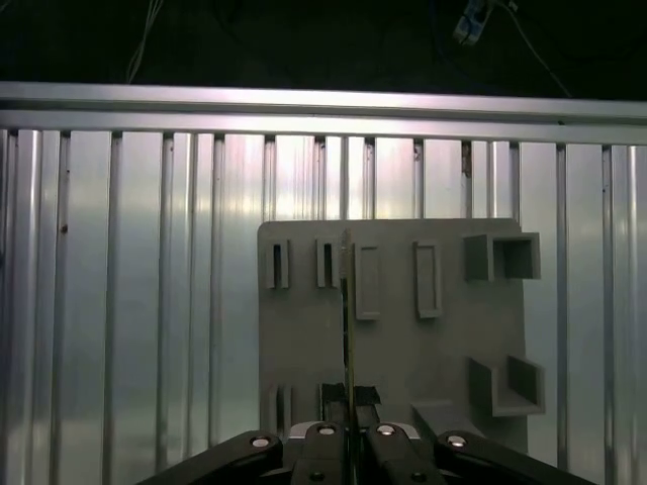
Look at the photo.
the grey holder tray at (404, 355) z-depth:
12.1 inches.
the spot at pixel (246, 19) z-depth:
44.9 inches.
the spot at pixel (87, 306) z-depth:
12.0 inches.
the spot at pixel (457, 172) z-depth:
12.7 inches.
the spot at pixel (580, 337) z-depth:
12.7 inches.
